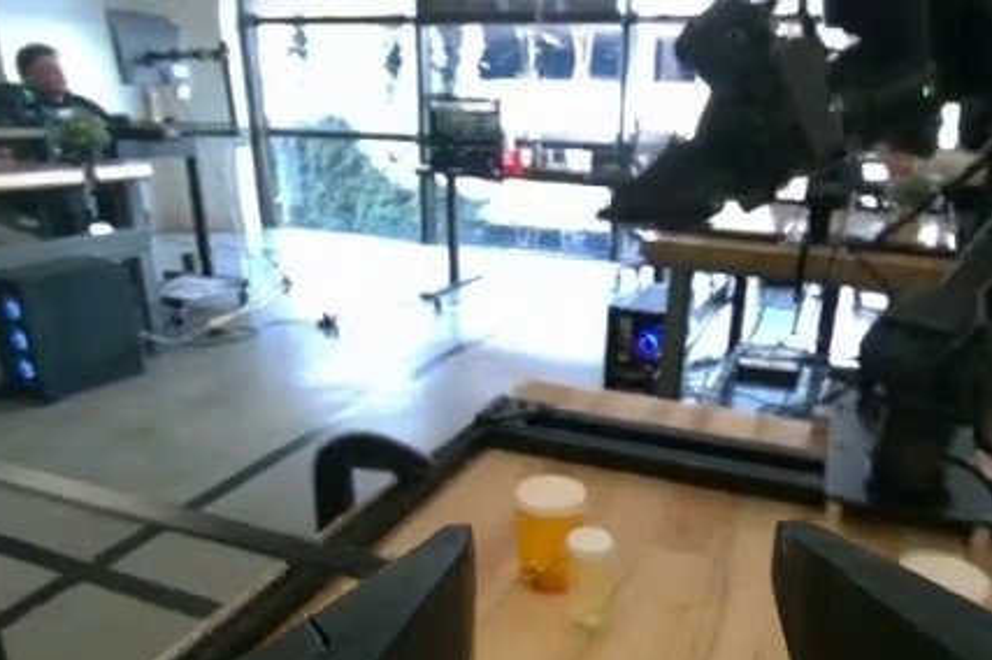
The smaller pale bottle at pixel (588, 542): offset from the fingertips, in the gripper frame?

right 0.9 cm / down 16.1 cm / forward 29.7 cm

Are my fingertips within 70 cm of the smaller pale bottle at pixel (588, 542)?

yes

